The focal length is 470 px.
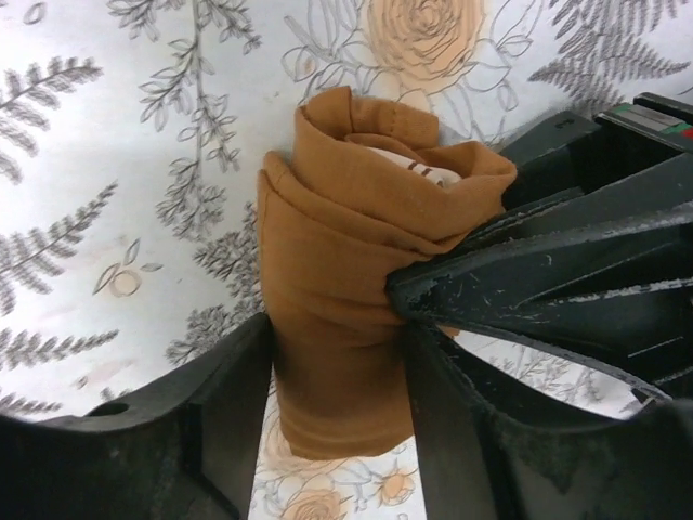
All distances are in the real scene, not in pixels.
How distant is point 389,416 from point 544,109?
0.387ft

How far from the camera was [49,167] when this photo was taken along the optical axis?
0.114 meters

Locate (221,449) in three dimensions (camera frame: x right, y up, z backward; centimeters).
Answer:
(-2.4, -3.6, -8.7)

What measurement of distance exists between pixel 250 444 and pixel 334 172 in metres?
0.070

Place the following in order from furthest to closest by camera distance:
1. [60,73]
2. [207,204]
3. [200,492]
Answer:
[207,204] > [60,73] > [200,492]

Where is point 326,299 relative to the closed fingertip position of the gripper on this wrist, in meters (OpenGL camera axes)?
(-0.002, 0.009, 0.023)

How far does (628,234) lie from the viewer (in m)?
0.117

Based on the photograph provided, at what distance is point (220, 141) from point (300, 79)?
2.8 cm

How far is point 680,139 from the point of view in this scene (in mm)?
121

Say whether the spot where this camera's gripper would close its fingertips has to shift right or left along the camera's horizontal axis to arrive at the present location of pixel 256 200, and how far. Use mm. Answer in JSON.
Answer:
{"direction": "left", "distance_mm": 23}

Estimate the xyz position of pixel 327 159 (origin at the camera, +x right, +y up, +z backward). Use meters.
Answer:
(-0.005, 0.025, -0.118)

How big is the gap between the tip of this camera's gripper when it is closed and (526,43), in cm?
11.0

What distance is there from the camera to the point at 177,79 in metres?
0.118

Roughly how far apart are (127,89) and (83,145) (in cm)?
1.8

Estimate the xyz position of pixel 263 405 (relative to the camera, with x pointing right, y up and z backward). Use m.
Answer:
(-0.023, -0.040, -0.129)

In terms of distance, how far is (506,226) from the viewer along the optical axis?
0.122 meters

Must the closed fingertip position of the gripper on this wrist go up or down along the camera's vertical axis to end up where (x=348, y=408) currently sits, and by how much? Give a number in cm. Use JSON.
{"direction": "down", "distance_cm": 2.6}

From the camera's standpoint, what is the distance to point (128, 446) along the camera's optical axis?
5.0 cm

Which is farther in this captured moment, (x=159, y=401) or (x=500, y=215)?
(x=500, y=215)

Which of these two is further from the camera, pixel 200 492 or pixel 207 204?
pixel 207 204

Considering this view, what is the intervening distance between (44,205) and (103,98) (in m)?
0.031

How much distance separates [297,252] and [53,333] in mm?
72

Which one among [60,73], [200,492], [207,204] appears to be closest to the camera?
[200,492]

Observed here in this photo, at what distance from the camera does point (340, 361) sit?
13.6cm

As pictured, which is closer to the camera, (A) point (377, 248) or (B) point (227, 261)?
(A) point (377, 248)

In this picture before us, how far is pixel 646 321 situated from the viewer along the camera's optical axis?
0.134m

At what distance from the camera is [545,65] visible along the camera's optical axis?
6.26 inches
